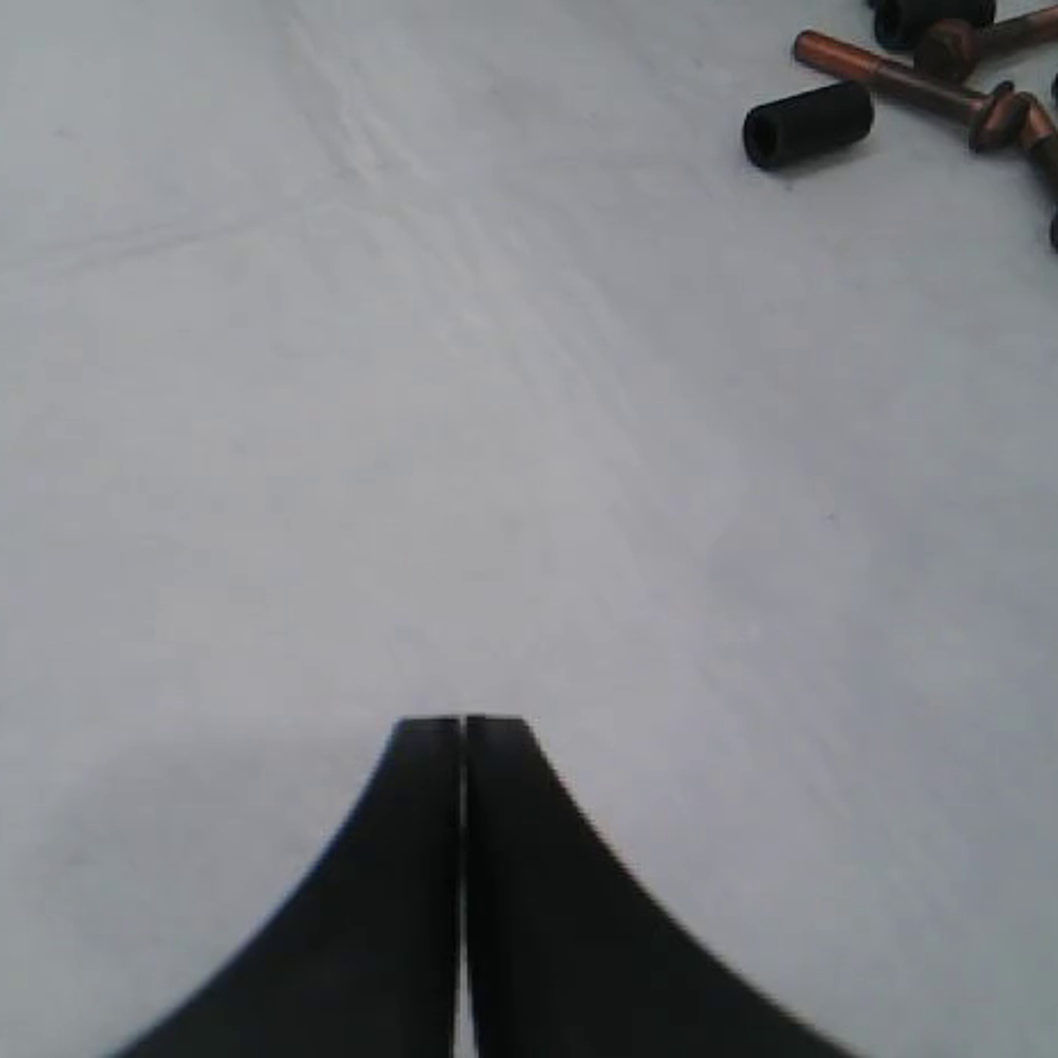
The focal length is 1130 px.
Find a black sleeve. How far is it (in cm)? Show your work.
Pixel: (807, 124)
Opposite edges: (745, 145), (873, 108)
Size in pixels = √((873 - 745)² + (145 - 108)²) = 133 px
Actual size ≈ 3.9 cm
Distance = focal length × actual size / size in pixels = 1130 × 3.9 / 133 = 33.1 cm
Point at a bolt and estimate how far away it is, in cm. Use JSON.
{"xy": [910, 90], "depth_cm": 35.6}
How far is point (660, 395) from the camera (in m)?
0.277
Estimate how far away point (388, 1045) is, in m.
0.063
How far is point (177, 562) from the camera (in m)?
0.239
